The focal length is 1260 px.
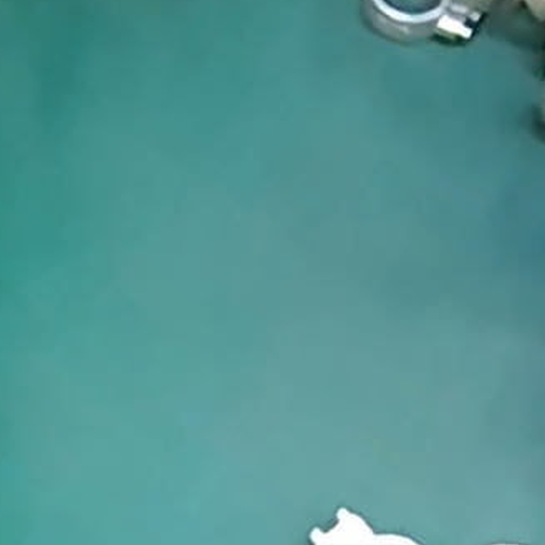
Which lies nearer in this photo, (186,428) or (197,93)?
(186,428)

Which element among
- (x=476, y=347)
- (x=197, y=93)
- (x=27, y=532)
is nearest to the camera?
(x=27, y=532)

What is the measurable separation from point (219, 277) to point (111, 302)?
0.029m

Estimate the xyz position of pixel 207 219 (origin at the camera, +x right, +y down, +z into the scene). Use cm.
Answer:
(-1.7, -1.4, 33.9)

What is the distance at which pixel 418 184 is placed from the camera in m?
0.352

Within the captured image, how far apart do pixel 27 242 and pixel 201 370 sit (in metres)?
0.059

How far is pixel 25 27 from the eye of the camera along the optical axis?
36.9 cm

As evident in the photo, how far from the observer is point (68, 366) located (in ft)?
1.037

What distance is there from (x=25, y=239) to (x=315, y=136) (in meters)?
0.087

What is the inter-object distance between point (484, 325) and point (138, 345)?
0.296 ft

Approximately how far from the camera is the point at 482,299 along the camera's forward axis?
1.099 ft

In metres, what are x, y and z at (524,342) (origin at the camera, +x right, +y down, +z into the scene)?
(0.065, 0.018, 0.328)

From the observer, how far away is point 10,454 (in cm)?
30.5

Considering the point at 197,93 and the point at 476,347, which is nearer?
the point at 476,347

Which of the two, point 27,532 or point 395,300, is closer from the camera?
point 27,532

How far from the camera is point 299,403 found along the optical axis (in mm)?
316

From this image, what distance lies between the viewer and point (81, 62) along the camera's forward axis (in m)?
0.365

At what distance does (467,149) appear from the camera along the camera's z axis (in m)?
0.358

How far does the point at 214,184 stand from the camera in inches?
13.62

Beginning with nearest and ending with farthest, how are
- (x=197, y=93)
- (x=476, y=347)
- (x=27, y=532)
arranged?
(x=27, y=532), (x=476, y=347), (x=197, y=93)

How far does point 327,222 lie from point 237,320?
39 millimetres

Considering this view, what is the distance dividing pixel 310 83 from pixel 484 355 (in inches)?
3.79

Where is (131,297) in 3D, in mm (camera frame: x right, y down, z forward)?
(-36, 6, 326)
